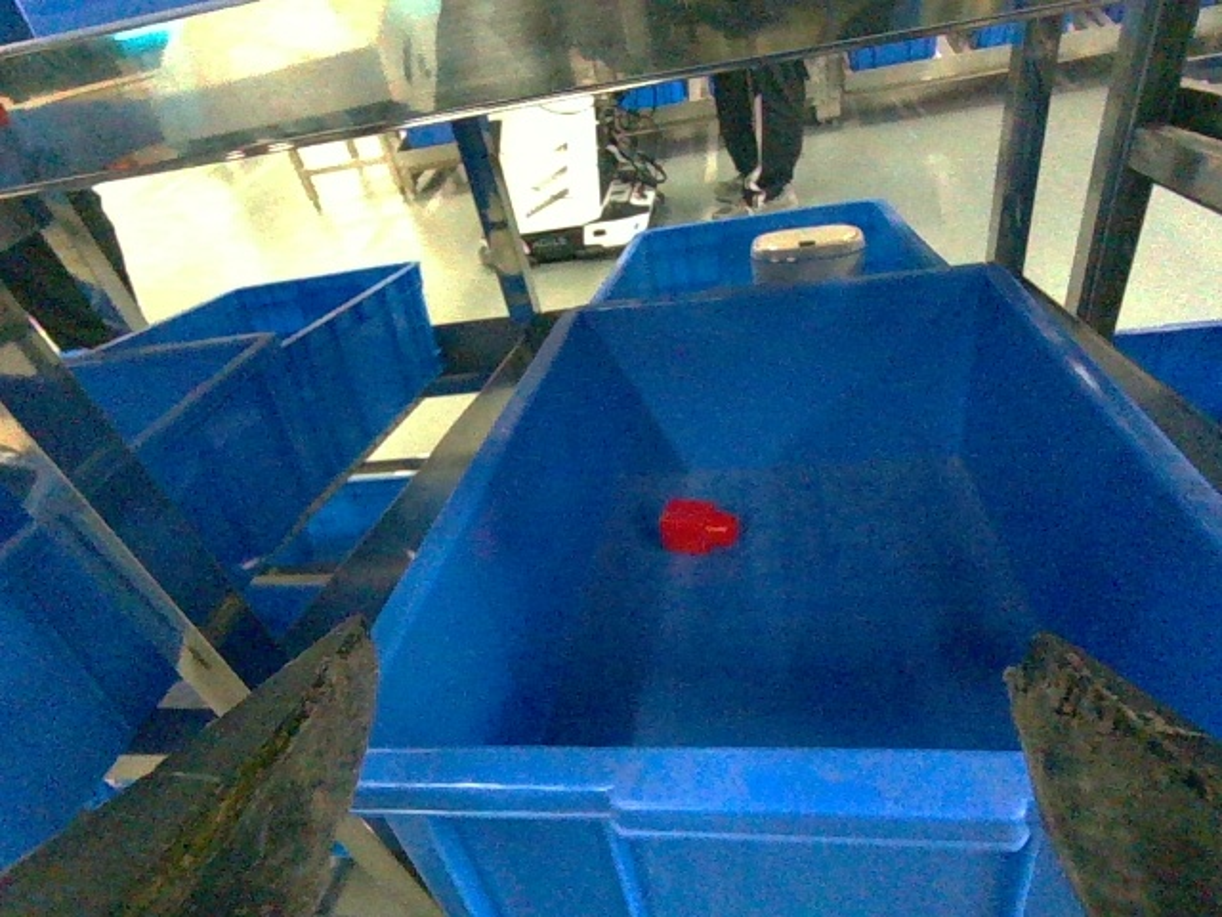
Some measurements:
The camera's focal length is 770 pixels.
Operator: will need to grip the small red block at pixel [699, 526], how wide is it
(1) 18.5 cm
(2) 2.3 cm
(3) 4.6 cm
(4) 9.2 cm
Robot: 3
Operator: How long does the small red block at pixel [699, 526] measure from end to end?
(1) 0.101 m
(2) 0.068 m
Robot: 2
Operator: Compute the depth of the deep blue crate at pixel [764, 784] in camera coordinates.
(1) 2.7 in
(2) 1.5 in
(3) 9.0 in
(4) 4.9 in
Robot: 3
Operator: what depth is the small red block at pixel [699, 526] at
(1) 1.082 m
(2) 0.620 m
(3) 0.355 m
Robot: 2
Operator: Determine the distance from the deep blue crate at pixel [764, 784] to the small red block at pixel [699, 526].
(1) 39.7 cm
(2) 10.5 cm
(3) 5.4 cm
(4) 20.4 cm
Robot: 1
